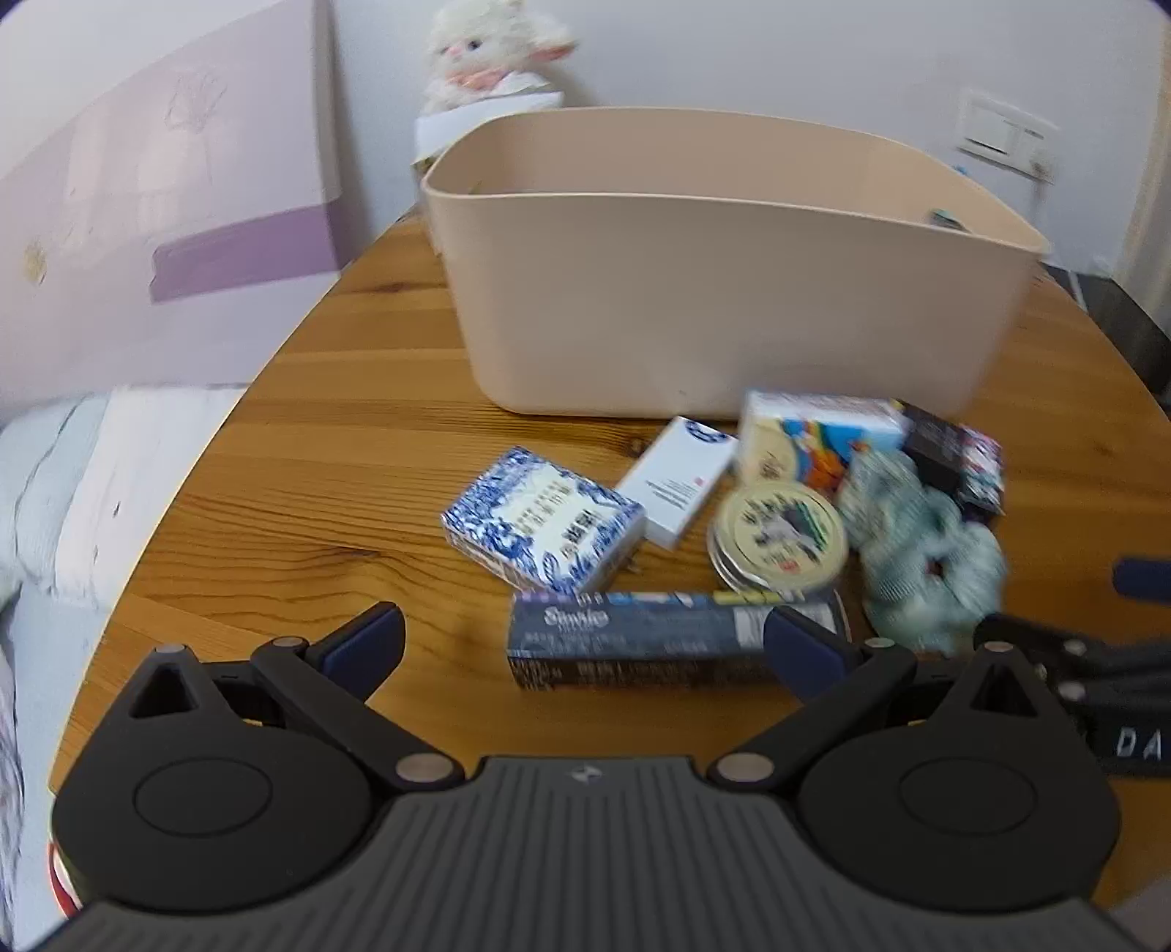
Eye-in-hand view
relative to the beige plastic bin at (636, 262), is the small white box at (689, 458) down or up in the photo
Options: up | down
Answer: down
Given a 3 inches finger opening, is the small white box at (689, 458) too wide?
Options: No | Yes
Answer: No
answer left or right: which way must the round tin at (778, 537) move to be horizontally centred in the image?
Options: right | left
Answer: left
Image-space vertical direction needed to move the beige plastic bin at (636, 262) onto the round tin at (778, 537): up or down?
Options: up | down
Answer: down
